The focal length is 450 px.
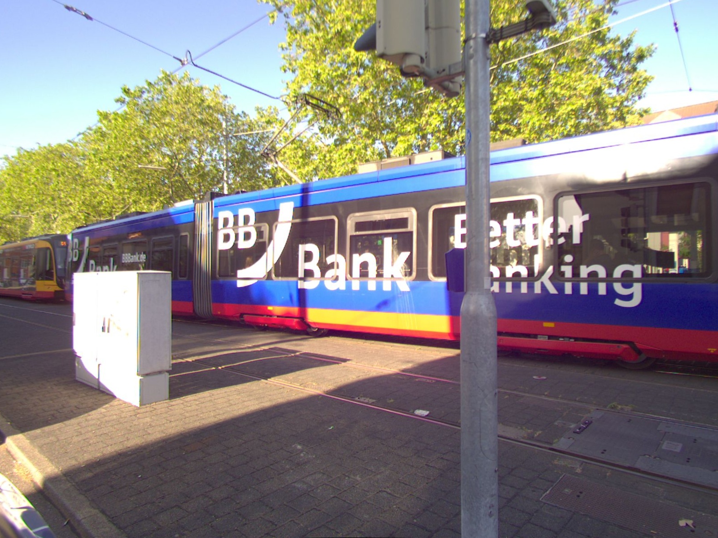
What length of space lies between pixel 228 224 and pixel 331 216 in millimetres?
3223

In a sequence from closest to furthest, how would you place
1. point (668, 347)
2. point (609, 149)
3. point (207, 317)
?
point (668, 347)
point (609, 149)
point (207, 317)

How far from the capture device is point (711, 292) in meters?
5.40

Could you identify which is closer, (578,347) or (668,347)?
(668,347)

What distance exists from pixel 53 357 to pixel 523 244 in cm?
806

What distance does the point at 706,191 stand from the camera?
280 inches

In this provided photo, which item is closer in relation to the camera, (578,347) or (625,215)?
(578,347)

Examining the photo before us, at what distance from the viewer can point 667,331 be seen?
5672 millimetres

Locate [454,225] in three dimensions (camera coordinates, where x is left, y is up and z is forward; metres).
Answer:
(-1.59, 0.70, 7.42)

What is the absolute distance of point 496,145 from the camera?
1876 millimetres

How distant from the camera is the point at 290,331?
33.8 ft

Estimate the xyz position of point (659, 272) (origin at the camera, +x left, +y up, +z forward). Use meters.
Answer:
(-3.85, -0.05, 5.73)

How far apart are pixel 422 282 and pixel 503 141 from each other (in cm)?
584

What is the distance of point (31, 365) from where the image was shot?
708 cm

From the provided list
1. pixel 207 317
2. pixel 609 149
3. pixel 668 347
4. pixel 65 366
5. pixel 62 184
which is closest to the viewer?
pixel 668 347

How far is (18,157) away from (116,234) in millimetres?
47003

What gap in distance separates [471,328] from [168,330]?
4570mm

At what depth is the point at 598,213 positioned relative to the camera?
20.2 feet

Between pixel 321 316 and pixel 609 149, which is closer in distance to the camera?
pixel 609 149

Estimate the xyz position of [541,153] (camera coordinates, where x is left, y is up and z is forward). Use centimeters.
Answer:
(-272, 167, 666)

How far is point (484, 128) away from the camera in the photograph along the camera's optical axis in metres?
1.87

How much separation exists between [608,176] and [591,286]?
147 centimetres

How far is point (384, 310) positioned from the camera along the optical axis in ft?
26.9
